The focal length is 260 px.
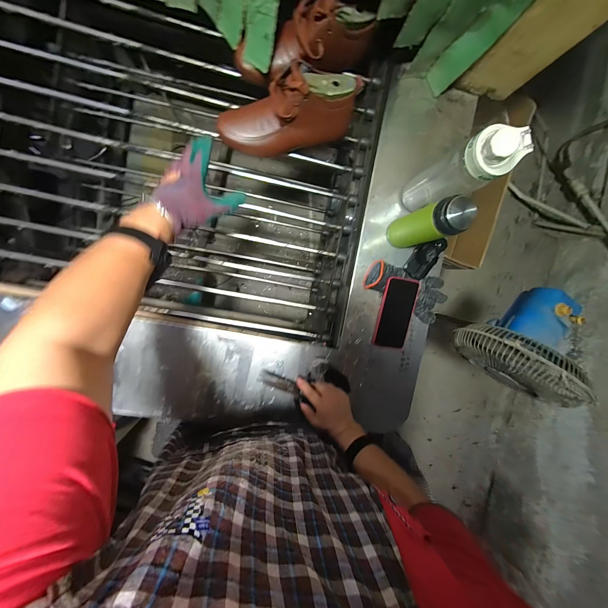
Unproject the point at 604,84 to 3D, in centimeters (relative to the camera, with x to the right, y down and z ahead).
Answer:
(119.0, -86.8, 102.1)

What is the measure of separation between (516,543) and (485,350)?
1402 mm

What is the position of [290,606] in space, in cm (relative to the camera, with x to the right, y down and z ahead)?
(-0.9, 20.2, 17.2)

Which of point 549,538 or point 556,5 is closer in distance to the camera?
point 556,5

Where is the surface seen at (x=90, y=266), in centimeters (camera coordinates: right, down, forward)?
(-21.8, -3.8, 26.3)

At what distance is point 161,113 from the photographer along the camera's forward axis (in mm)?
1083

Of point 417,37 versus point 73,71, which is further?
point 73,71

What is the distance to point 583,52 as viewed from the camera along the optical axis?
43.28 inches

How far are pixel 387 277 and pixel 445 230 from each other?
16.7 cm

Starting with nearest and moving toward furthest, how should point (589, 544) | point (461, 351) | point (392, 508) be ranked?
1. point (392, 508)
2. point (461, 351)
3. point (589, 544)

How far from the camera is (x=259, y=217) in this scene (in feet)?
3.893

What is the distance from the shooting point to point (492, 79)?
51.9 cm

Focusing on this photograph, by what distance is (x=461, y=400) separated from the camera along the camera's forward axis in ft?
5.033

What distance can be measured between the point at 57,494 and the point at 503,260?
168.7 cm

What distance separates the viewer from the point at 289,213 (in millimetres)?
1206

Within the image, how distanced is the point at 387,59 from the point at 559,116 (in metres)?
1.242

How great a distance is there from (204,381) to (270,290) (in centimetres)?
73.1

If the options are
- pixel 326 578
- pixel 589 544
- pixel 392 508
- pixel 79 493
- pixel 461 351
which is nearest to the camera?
pixel 79 493

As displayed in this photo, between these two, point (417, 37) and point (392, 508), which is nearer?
point (392, 508)

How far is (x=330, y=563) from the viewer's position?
0.214m

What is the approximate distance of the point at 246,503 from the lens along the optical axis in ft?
0.793

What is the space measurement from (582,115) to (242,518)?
180.4 cm

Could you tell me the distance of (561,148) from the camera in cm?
116.6
